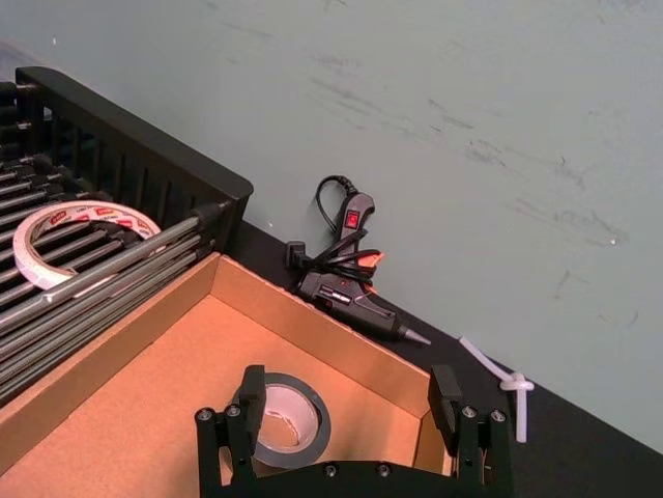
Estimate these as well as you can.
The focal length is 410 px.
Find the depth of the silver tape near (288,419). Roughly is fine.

260 millimeters

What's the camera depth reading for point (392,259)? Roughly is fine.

383 millimeters

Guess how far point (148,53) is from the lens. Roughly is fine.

388 millimeters

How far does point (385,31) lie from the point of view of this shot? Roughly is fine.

304 millimeters

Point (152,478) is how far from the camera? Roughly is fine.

208 millimeters

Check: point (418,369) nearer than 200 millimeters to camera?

No

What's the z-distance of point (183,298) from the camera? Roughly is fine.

284 millimeters

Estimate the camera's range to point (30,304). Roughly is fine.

173 millimeters

